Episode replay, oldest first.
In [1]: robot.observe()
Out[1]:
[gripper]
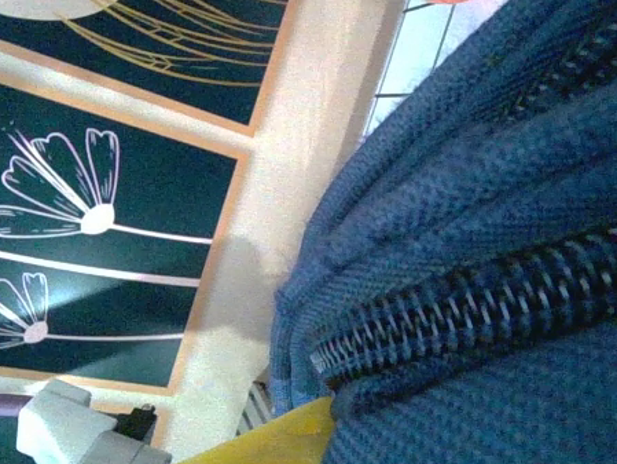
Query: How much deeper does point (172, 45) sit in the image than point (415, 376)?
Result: 55.5 centimetres
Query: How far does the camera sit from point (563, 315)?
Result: 5.9 centimetres
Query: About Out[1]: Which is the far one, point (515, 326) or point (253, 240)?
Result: point (253, 240)
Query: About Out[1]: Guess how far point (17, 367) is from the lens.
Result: 64.4 centimetres
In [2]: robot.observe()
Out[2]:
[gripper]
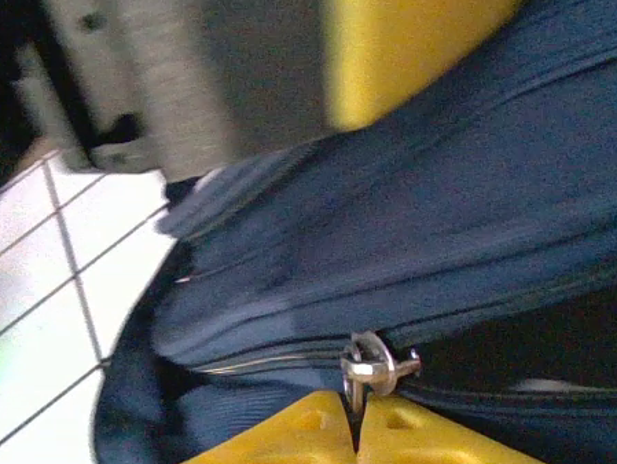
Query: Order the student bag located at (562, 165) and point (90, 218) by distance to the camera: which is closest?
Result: the student bag located at (562, 165)
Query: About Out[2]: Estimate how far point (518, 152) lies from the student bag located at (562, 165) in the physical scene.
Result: 0.8 centimetres
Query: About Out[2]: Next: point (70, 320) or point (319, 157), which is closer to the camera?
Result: point (319, 157)
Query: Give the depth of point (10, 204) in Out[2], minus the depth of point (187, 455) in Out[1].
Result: -18.0 centimetres
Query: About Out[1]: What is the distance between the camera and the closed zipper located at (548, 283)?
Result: 6.2 centimetres
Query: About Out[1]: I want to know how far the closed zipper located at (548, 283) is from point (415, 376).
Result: 2.0 centimetres
